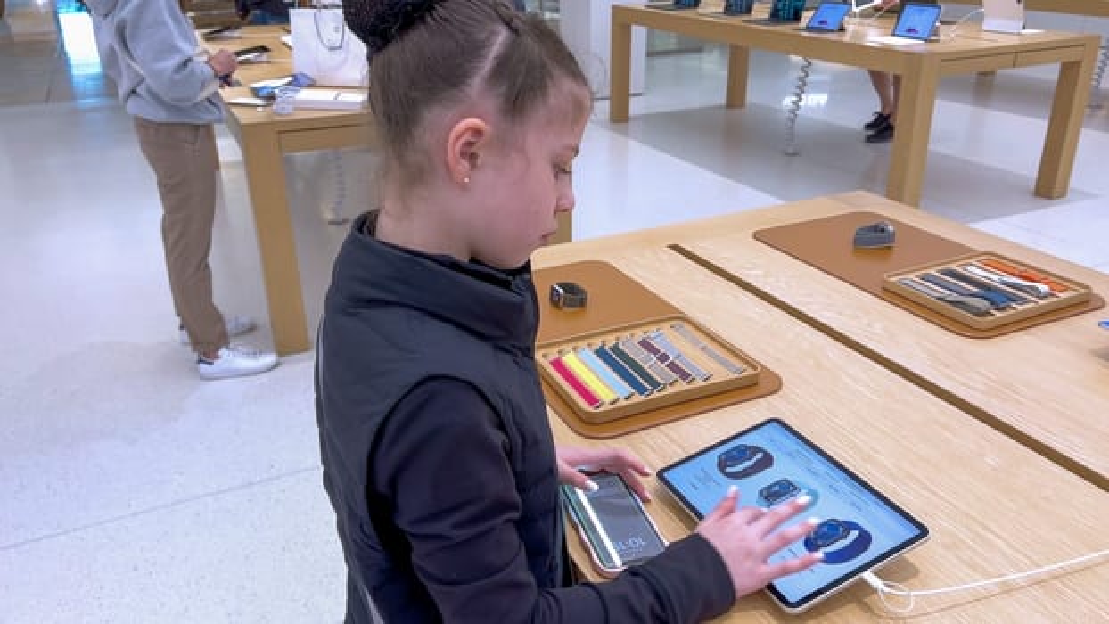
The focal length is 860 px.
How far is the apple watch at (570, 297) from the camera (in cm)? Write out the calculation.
Endpoints: (549, 295), (587, 295)
Real size ≈ 5.7 cm
Apparent size = 587 - 549 = 38 px
Distance from the camera = focal length × real size / apparent size = 860 × 5.7 / 38 = 129.0 cm
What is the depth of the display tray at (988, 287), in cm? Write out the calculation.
Endpoints: (884, 279), (1092, 297)
Real size ≈ 31.4 cm
Apparent size = √((1092 - 884)² + (297 - 279)²) = 209 px
Distance from the camera = focal length × real size / apparent size = 860 × 31.4 / 209 = 129.2 cm
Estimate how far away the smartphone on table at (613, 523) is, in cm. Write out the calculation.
Endpoints: (590, 474), (640, 564)
Real size ≈ 10.2 cm
Apparent size = √((640 - 590)² + (564 - 474)²) = 103 px
Distance from the camera = focal length × real size / apparent size = 860 × 10.2 / 103 = 85.2 cm
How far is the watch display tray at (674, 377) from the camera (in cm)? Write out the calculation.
Endpoints: (557, 392), (734, 347)
Real size ≈ 23.3 cm
Apparent size = √((734 - 557)² + (392 - 347)²) = 183 px
Distance from the camera = focal length × real size / apparent size = 860 × 23.3 / 183 = 109.5 cm
